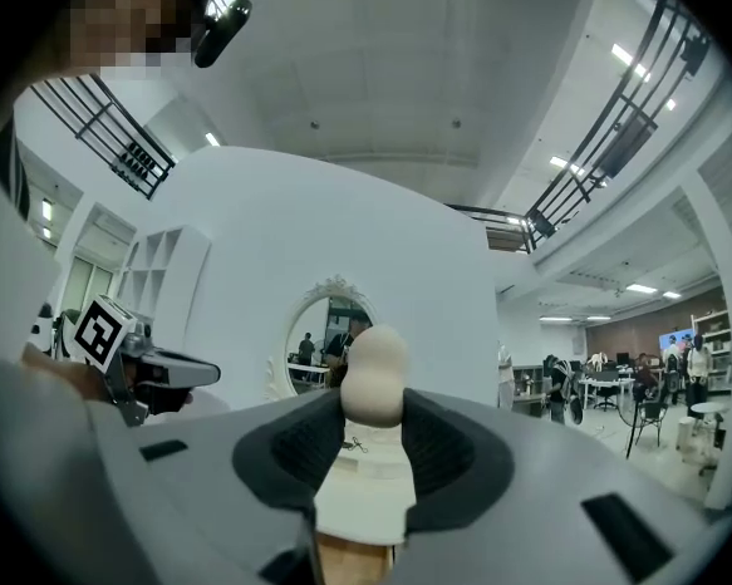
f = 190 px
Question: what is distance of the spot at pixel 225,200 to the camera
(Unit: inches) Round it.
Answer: Around 53 inches.

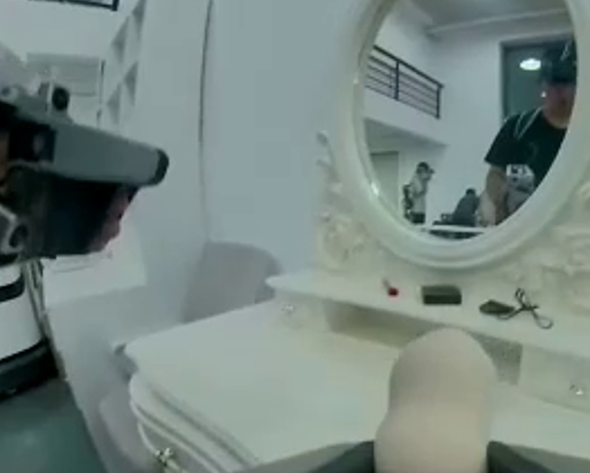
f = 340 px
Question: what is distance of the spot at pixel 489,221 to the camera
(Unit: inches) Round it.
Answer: Around 20 inches.

